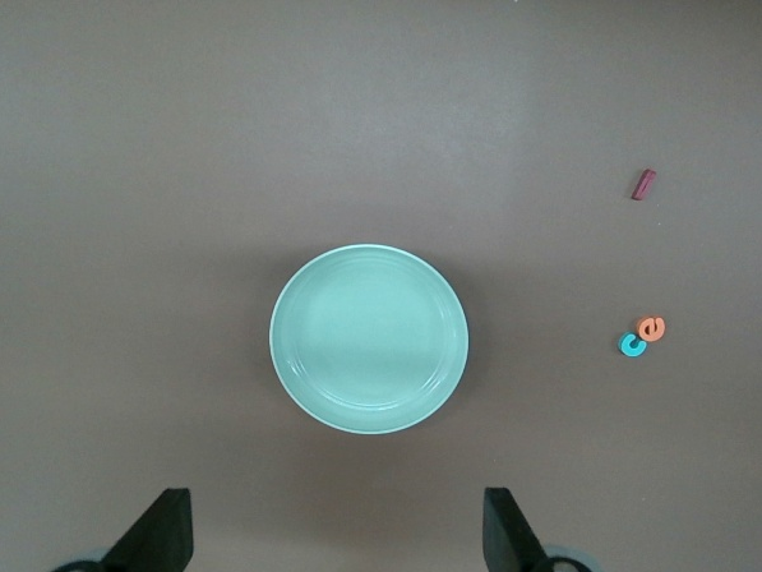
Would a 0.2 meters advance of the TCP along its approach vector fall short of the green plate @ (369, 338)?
yes
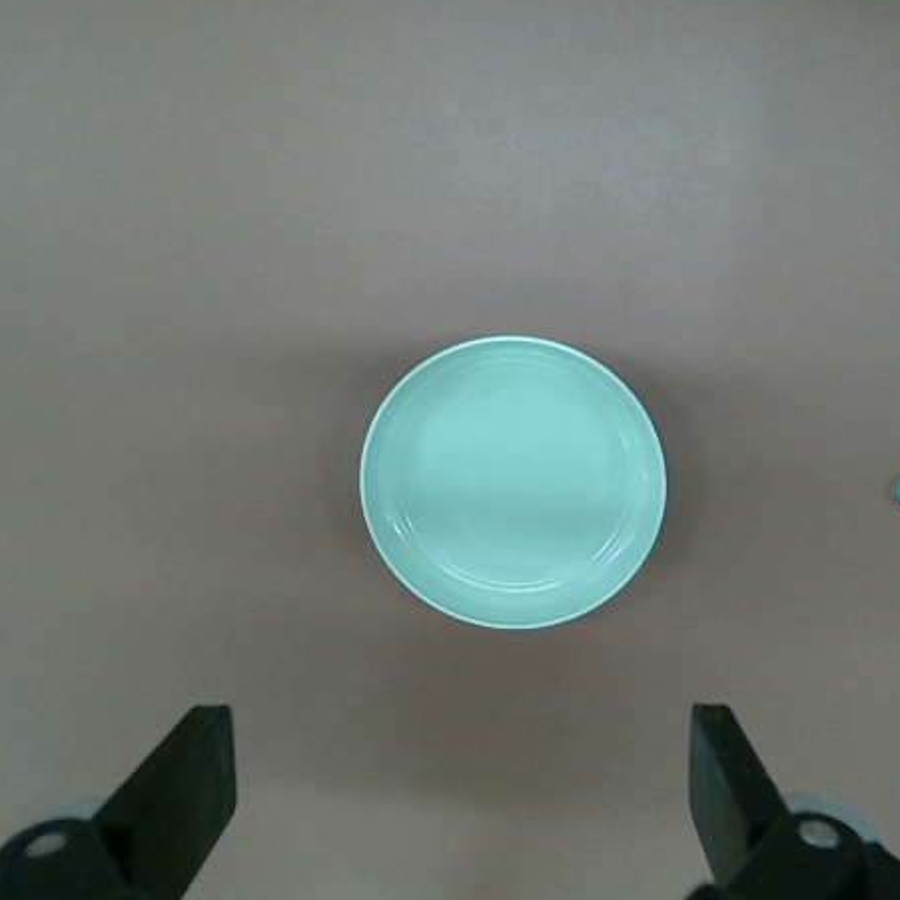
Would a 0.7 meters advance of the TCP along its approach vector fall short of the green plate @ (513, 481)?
no
